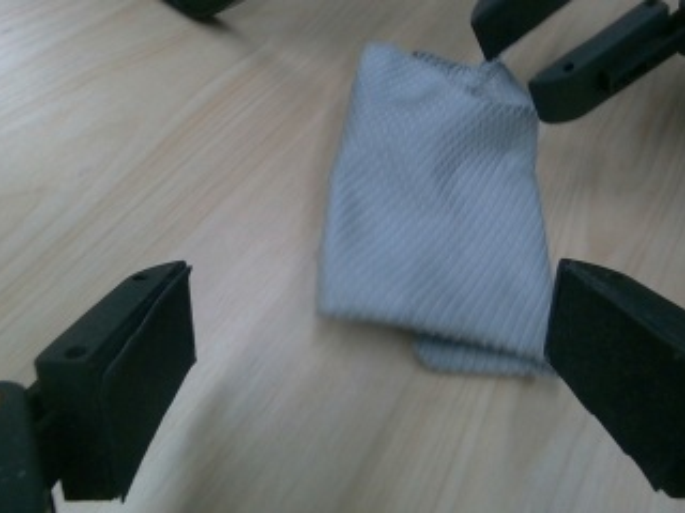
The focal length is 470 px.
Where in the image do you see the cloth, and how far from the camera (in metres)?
(439, 208), 0.148 metres

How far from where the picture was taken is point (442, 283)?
13.5 centimetres

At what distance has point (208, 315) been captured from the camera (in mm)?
137

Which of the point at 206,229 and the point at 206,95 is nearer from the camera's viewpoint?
the point at 206,229

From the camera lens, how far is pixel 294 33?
212mm

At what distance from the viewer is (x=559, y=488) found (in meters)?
0.129

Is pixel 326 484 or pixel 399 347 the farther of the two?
pixel 399 347

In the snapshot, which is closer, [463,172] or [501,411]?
[501,411]

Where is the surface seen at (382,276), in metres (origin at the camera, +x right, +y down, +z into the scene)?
(0.011, 0.006, 0.133)

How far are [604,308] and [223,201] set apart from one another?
0.397 feet

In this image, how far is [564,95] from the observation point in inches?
5.79

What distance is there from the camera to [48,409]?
6.3 centimetres

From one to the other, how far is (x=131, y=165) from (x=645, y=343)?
156 millimetres

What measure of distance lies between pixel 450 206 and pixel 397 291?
0.037 meters

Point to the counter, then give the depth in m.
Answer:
[86,150], 0.159 m

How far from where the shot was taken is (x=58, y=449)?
0.063 meters

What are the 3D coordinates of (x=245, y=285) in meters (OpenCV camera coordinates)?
(-0.030, 0.009, 0.144)

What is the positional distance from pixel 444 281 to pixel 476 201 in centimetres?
3.4

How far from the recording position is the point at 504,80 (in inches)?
7.20
